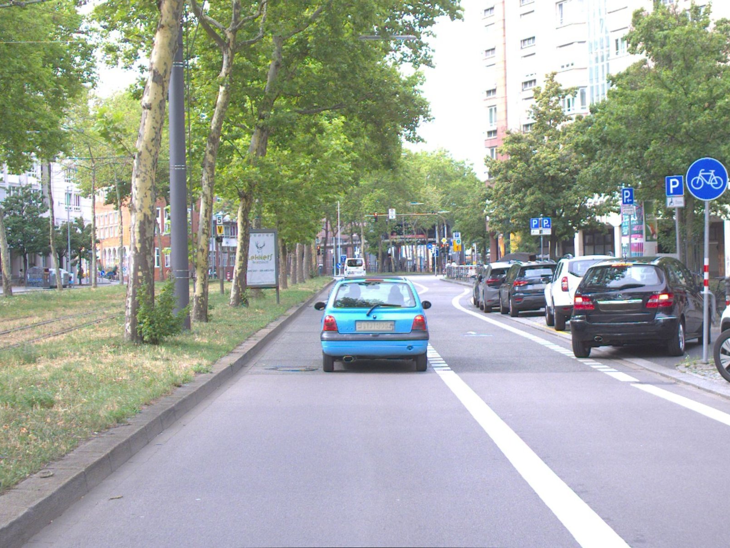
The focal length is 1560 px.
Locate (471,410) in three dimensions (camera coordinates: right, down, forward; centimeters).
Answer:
(113, 143, 1650)

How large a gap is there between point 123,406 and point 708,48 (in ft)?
101

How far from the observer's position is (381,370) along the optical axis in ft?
76.3

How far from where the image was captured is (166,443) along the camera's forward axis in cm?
1342

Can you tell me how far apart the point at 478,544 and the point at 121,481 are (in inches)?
135

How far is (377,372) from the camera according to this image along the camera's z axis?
22794 millimetres

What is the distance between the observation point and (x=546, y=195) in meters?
68.4

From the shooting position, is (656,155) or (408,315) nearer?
(408,315)

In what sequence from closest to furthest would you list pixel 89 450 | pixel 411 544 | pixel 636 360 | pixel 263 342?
pixel 411 544, pixel 89 450, pixel 636 360, pixel 263 342

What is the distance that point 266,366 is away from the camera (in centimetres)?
2413

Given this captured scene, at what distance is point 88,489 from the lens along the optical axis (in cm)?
1004

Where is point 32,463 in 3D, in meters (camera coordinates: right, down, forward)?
(-2.22, 1.26, 10.45)

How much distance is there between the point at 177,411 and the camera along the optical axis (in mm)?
14761

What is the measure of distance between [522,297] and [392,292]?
2193 cm

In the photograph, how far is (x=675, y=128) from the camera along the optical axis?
35.9 m

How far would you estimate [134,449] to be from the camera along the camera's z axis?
12.0m

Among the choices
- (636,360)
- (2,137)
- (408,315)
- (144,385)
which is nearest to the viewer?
(144,385)

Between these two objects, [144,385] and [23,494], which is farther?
[144,385]

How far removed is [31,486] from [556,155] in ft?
196

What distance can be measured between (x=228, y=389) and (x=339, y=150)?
48055mm

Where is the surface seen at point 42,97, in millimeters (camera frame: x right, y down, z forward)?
(-12498, -6781, 60550)

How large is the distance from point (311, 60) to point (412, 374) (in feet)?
106

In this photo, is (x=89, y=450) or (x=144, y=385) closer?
(x=89, y=450)
